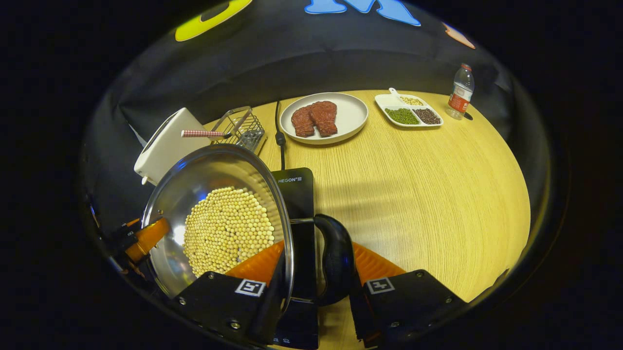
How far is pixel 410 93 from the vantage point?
0.386 m

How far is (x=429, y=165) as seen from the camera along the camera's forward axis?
23.9 cm

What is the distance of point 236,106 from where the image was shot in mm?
502

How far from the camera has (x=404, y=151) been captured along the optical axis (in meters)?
0.269

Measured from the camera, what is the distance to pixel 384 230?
204mm

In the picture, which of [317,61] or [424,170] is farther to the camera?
[317,61]

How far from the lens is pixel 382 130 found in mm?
311

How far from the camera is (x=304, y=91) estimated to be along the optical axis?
1.519 ft

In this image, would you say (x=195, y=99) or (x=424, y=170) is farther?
(x=195, y=99)

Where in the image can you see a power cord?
(279, 136)

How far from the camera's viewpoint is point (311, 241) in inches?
6.64

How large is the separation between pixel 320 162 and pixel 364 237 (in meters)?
0.174

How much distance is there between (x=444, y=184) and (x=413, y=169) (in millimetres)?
71

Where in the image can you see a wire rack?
[241,127]

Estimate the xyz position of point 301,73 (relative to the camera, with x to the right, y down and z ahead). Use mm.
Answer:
(-35, -385, 391)

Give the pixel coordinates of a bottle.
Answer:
(458, 92)

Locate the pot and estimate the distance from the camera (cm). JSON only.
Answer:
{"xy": [194, 180], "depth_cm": 19.6}

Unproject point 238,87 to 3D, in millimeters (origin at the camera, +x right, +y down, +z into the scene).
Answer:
(-264, -371, 419)

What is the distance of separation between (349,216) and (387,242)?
7.7 centimetres

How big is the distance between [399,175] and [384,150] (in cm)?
6.9

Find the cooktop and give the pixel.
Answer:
(298, 194)

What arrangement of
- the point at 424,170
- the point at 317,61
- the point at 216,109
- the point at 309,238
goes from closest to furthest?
1. the point at 309,238
2. the point at 424,170
3. the point at 317,61
4. the point at 216,109
